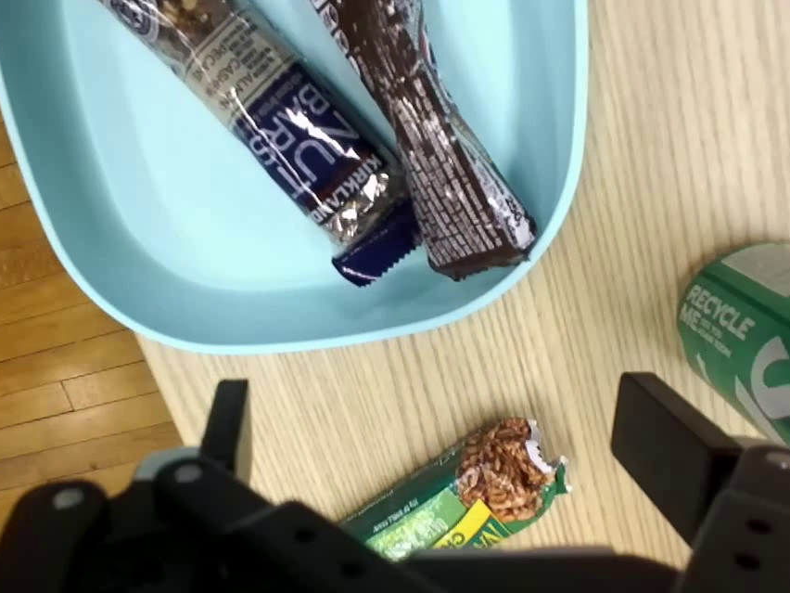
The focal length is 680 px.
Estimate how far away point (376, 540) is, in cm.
28.2
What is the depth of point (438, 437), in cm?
28.9
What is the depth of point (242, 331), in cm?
26.6
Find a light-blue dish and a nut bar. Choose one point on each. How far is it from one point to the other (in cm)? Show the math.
Light-blue dish: pixel (185, 242), depth ≈ 27.5 cm
Nut bar: pixel (207, 35), depth ≈ 22.1 cm
Gap in the image plane ≈ 6.2 cm
Depth gap = 27.5 − 22.1 = 5.4 cm
Straight-line distance = √(gap in the image plane² + depth gap²) = √(6.2² + 5.4²) = 8.2 cm
